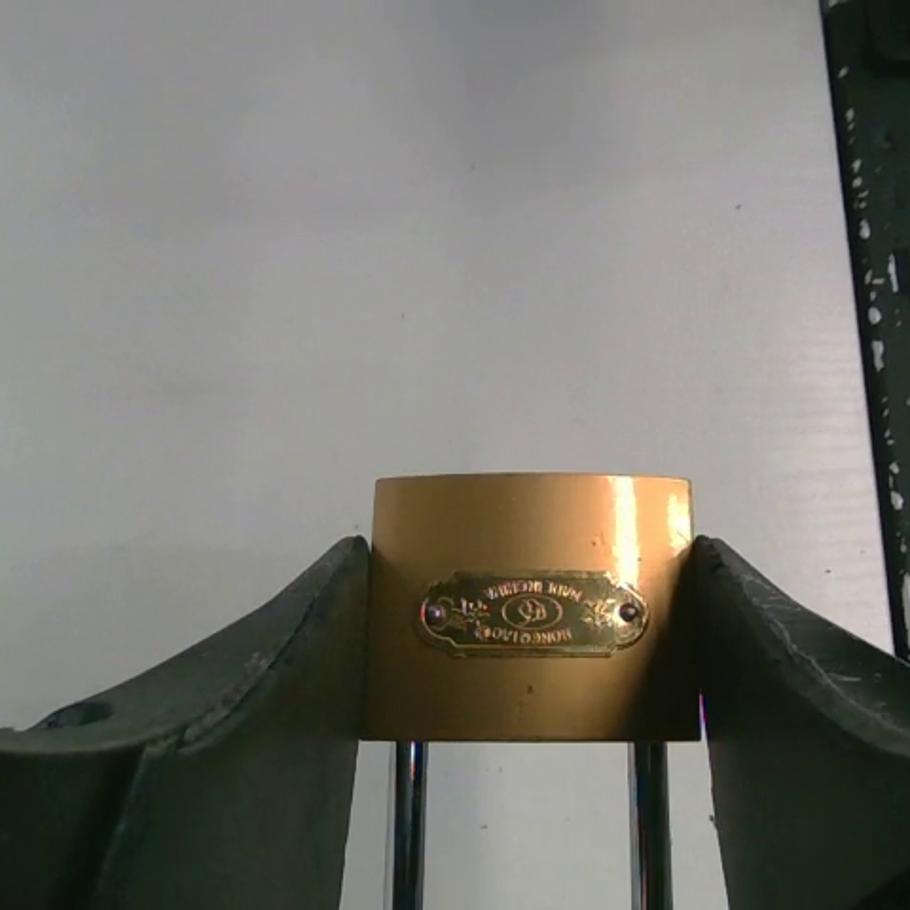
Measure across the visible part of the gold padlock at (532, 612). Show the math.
Physical span ≈ 4.4 cm
Edges: (532, 474), (532, 740)
Span in pixels = 740 - 474 = 266 px
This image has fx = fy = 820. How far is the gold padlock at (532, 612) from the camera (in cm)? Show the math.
Depth = focal length · physical span / span in pixels = 820 · 4.4 / 266 = 13.6 cm
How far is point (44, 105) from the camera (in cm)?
33.2
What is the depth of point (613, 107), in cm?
31.8
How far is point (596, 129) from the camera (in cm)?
31.6
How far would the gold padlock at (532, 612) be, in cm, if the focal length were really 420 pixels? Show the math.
Depth = focal length · physical span / span in pixels = 420 · 4.4 / 266 = 6.9 cm
